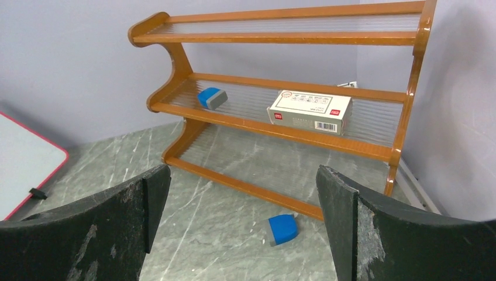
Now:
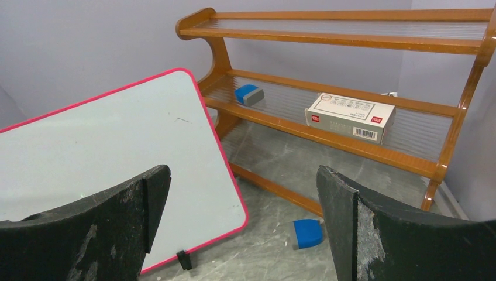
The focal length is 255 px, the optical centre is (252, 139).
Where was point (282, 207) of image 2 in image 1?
[256, 206]
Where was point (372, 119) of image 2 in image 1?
[331, 112]
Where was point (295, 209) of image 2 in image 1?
[269, 206]
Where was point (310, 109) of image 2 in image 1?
[272, 107]
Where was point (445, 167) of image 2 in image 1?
[399, 151]
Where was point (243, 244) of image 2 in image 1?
[222, 248]
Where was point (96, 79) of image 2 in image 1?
[49, 95]
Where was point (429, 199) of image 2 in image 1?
[391, 182]
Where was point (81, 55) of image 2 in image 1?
[27, 70]
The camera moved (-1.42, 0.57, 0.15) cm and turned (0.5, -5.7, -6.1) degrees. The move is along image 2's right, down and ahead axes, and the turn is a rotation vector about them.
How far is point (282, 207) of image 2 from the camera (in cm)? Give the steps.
Same point in image 1: (256, 206)
Lens distortion: small
With the camera's turn undone = (256, 206) rotated by (-0.5, 5.7, 6.1) degrees = (274, 210)
Disparity in x = 274 - 282 = -8 px, too small to triangulate
Depth by eye ~ 49.0 cm
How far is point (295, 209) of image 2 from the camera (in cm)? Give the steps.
Same point in image 1: (269, 206)
Lens distortion: small
With the camera's turn undone = (269, 206) rotated by (-0.5, 5.7, 6.1) degrees = (287, 212)
Disparity in x = 287 - 295 = -8 px, too small to triangulate
Depth by eye ~ 48.1 cm
